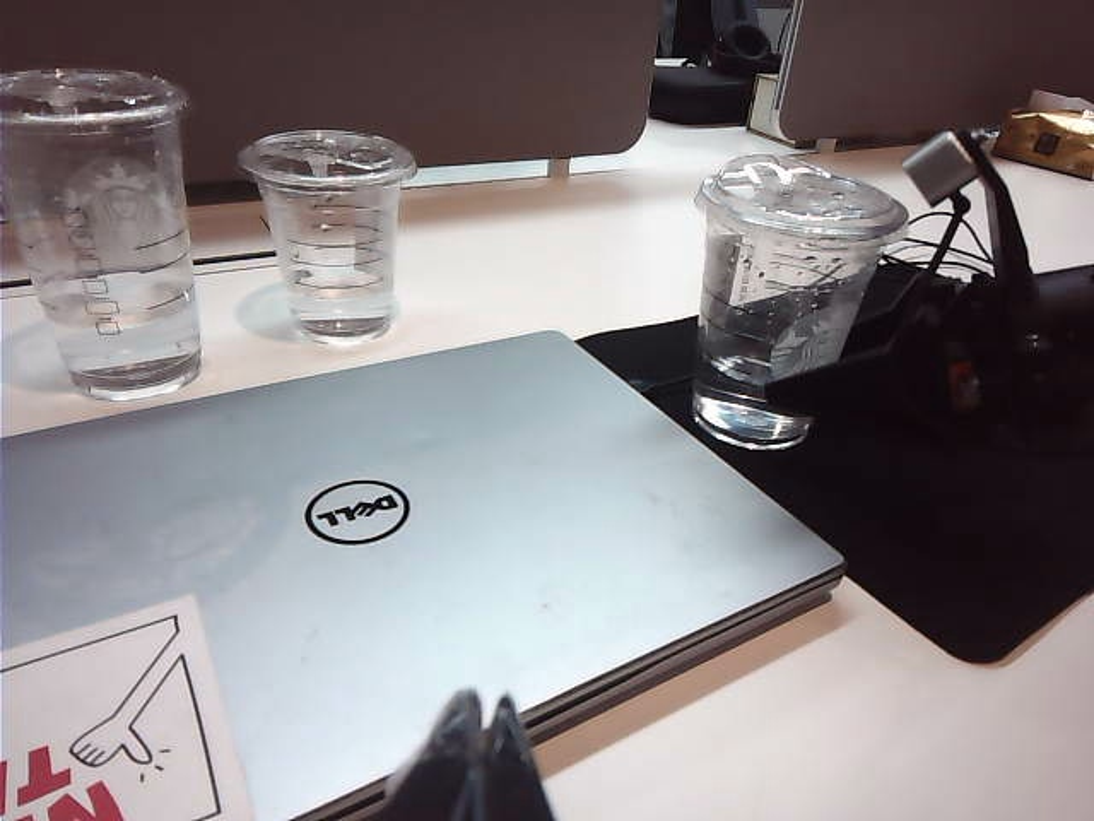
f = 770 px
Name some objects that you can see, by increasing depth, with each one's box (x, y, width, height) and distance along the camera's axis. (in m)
1. white paper sign: [0, 599, 253, 222], 0.226 m
2. silver laptop: [2, 332, 841, 489], 0.293 m
3. black desk mat: [581, 318, 513, 344], 0.348 m
4. gold foil package: [993, 109, 101, 71], 1.004 m
5. black headphones: [709, 22, 70, 53], 1.130 m

